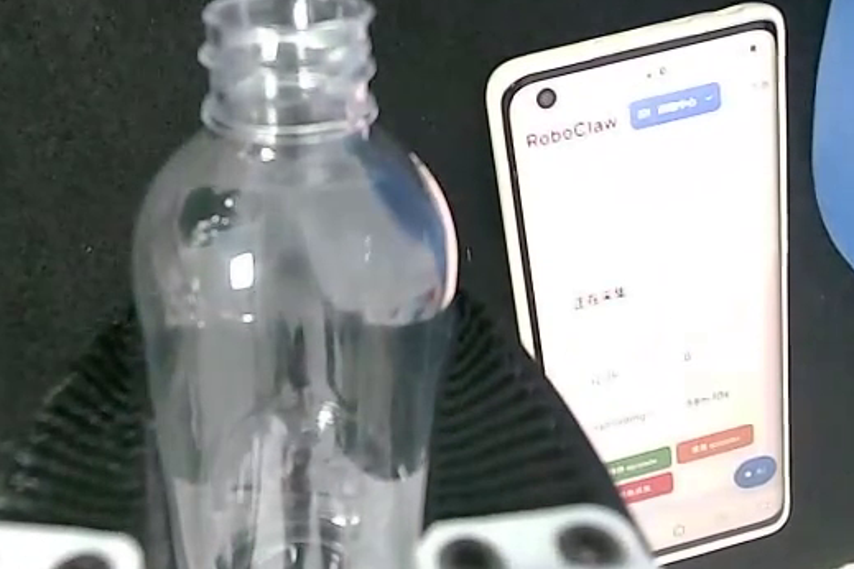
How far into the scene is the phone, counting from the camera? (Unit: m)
about 0.206 m
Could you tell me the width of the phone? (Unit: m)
about 0.077 m
